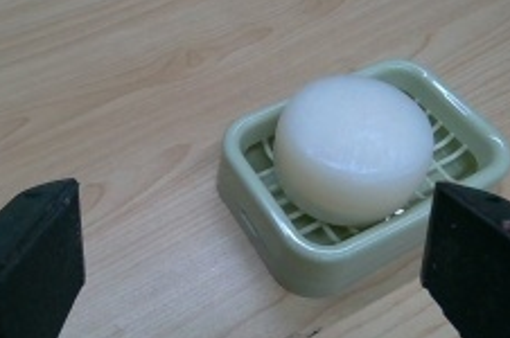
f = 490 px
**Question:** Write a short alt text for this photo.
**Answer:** A round white bar of soap sits in a pale green soap dish on a wooden surface.

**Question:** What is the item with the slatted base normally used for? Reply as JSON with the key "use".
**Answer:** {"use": "holding a bar of soap and letting water drain off it"}

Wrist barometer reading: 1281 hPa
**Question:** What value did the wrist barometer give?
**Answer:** The wrist barometer gave 1281 hPa.

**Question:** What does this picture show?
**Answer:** It shows a light green dish with a slatted base holding a rounded white soap on a light wood-grain surface, with two dark gripper fingers at the lower left and right edges.

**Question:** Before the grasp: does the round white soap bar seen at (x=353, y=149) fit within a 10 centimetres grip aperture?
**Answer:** yes

